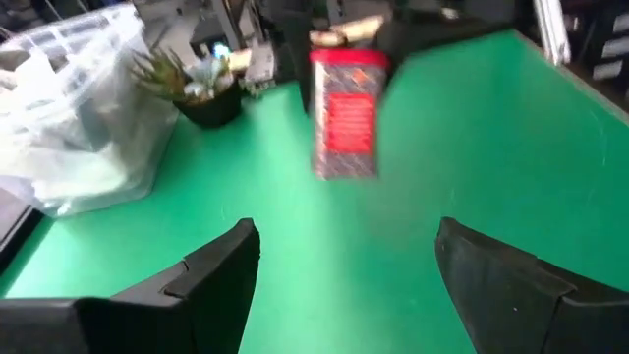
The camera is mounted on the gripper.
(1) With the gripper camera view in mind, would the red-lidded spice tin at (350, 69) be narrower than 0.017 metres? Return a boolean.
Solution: false
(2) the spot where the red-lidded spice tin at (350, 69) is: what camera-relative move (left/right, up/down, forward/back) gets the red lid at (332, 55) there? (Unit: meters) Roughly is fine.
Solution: right by 0.01 metres, down by 0.01 metres, forward by 0.00 metres
